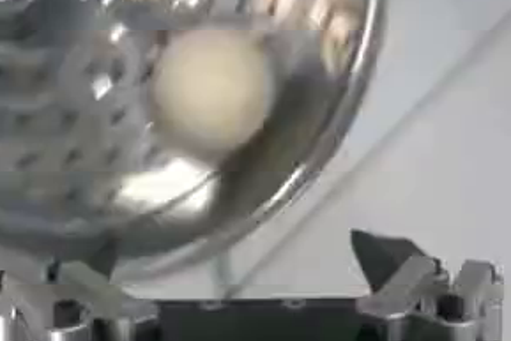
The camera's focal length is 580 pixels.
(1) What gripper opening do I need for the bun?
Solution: 70 mm
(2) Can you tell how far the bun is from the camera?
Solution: 319 mm
